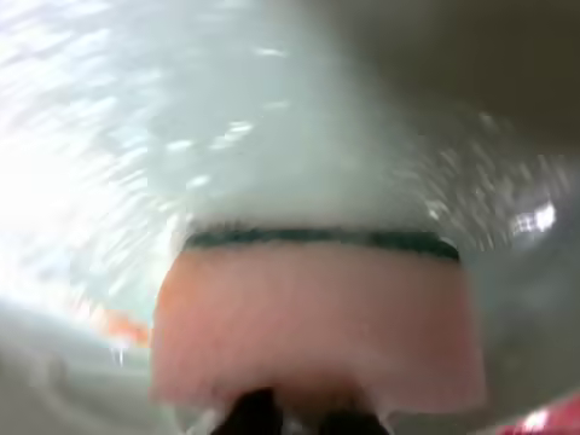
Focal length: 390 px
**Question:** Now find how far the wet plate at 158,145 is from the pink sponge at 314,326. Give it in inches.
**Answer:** 1.8 in

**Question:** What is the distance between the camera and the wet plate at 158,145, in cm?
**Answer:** 6.6 cm

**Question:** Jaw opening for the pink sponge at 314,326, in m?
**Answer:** 0.030 m

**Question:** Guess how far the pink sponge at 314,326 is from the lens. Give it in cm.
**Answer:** 7.8 cm

